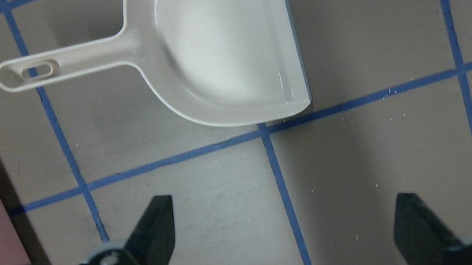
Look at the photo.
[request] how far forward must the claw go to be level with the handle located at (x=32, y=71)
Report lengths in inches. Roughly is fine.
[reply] 9in along the approach axis.
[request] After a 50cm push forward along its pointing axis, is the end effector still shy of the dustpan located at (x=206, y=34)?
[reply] no
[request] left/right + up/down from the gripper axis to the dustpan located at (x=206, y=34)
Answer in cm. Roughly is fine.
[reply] The gripper should go 8cm to the left and 7cm up.
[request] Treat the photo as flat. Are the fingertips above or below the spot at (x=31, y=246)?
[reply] In the photo, the fingertips are above the spot at (x=31, y=246).
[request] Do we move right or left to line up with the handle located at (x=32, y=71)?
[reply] Left, as far as I can tell.
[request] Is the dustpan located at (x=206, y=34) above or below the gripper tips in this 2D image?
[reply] In the 2D image, the dustpan located at (x=206, y=34) is above the gripper tips.
